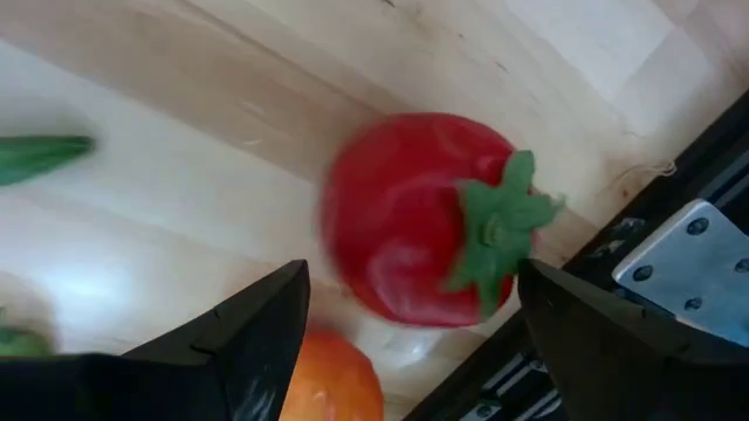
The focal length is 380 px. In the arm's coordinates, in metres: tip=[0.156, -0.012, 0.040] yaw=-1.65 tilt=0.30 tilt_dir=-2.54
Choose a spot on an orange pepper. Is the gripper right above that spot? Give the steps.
Orange pepper: at (328, 380)
Spot straight below the gripper: (415, 277)
Error right in the image ≈ -0.029 m
Error up in the image ≈ -0.066 m
Image right, in the arm's axes = (cos(yaw), sin(yaw)) = (cos(-1.65), sin(-1.65)) = (-0.079, -0.997)
Image up, in the arm's axes = (-sin(yaw), cos(yaw)) = (0.997, -0.079)
Move = error right × image right + error up × image up = -0.029 × (-0.079, -0.997) + (-0.066) × (0.997, -0.079) = (-0.064, 0.034) m
New position = tip + move = (0.156, -0.012) + (-0.064, 0.034) = (0.092, 0.022) m
Distance to move = √((-0.064)² + 0.034²) = 0.072 m
Lined up (within 0.02 m)? 0.072 ≥ 0.02, so no
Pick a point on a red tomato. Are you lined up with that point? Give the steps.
Red tomato: at (427, 222)
Spot straight below the gripper: (415, 277)
Error right in the image ≈ 0.001 m
Error up in the image ≈ 0.019 m
Image right, in the arm's axes = (cos(yaw), sin(yaw)) = (cos(-1.65), sin(-1.65)) = (-0.079, -0.997)
Image up, in the arm's axes = (-sin(yaw), cos(yaw)) = (0.997, -0.079)
Move = error right × image right + error up × image up = 0.001 × (-0.079, -0.997) + 0.019 × (0.997, -0.079) = (0.019, -0.002) m
New position = tip + move = (0.156, -0.012) + (0.019, -0.002) = (0.175, -0.014) m
Distance to move = √(0.019² + (-0.002)²) = 0.019 m
Lined up (within 0.02 m)? 0.019 < 0.02, so yes
